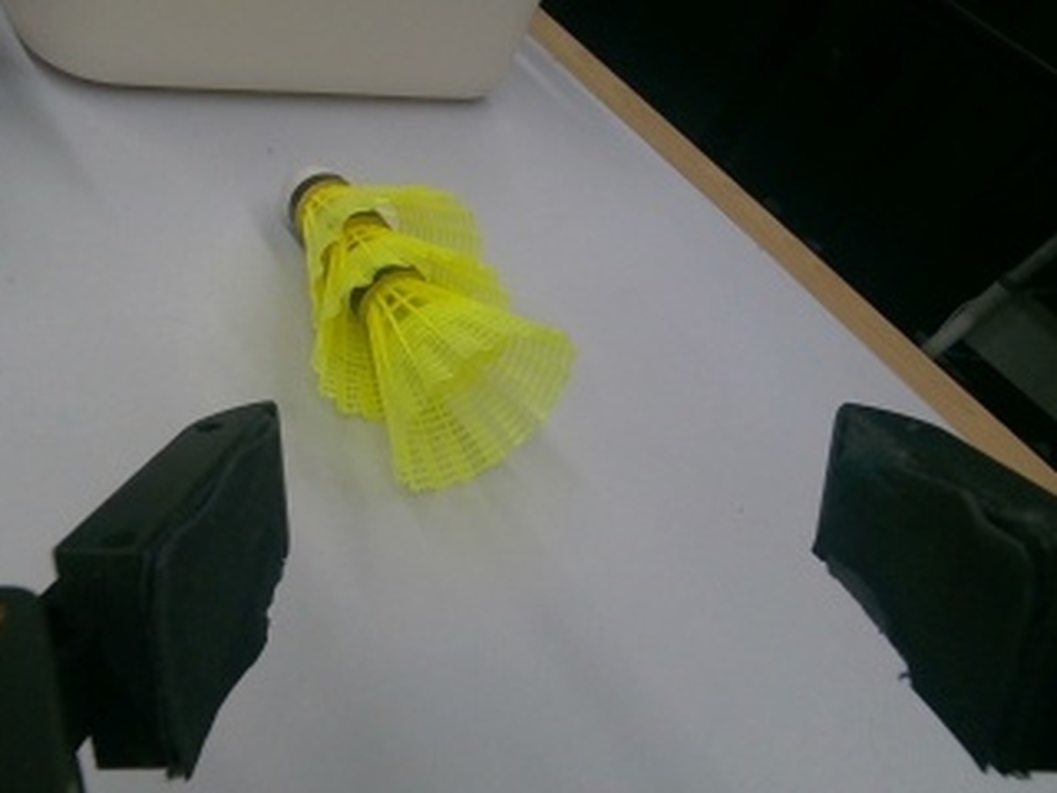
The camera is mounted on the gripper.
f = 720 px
[request] How wide is the side-lying shuttlecock at x=431, y=361, for grasping purposes?
[reply] 0.062 m
[request] Length of the side-lying shuttlecock at x=431, y=361?
[reply] 0.124 m
[request] Please tell me the depth of the side-lying shuttlecock at x=431, y=361 as seen from the camera.
[reply] 0.197 m
